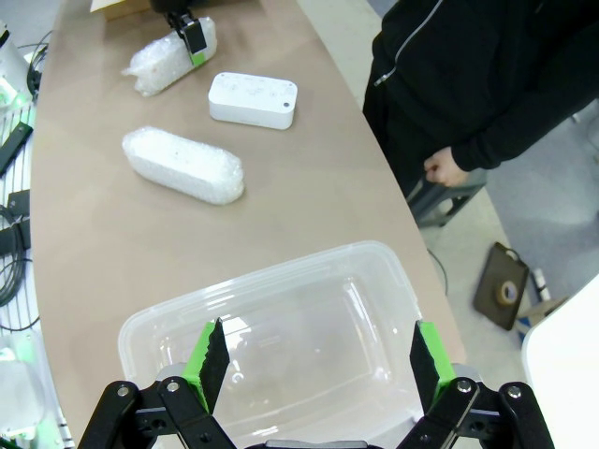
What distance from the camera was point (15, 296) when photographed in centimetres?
51.2

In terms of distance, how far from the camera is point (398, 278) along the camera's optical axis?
0.379 m

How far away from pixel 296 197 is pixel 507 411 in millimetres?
444

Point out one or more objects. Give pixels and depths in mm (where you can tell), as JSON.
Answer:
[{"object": "unwrapped clock", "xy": [253, 99], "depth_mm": 493}, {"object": "clear plastic tub", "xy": [281, 271]}]

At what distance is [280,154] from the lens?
52.1 centimetres

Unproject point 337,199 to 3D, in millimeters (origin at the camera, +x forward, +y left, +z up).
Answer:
(509, -56, 48)

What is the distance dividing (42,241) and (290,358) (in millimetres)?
418

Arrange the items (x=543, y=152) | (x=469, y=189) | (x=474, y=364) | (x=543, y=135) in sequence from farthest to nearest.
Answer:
1. (x=543, y=152)
2. (x=474, y=364)
3. (x=469, y=189)
4. (x=543, y=135)

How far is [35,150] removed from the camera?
1.532ft

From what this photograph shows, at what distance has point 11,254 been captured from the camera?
530mm

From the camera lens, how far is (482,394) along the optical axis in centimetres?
8.5

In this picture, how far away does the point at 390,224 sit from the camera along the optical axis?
20.02 inches

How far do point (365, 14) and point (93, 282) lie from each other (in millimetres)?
2357

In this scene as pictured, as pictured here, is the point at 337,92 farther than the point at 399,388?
Yes

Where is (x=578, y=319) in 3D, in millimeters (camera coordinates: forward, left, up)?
(513, -573, -181)

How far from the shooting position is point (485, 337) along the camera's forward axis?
1.401m

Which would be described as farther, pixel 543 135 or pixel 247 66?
pixel 247 66

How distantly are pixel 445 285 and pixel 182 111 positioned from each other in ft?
4.433
